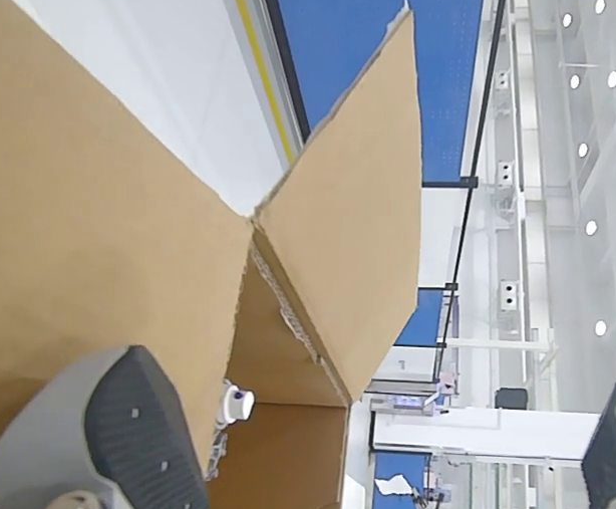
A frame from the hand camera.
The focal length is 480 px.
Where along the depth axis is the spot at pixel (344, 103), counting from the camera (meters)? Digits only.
0.20
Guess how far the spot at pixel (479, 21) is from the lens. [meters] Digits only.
2.33
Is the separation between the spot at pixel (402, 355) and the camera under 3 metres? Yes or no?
No.
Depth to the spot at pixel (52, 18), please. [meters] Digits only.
1.26
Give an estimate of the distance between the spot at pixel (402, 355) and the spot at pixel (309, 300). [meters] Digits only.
5.18
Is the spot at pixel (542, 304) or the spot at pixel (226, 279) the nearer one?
spot at pixel (226, 279)
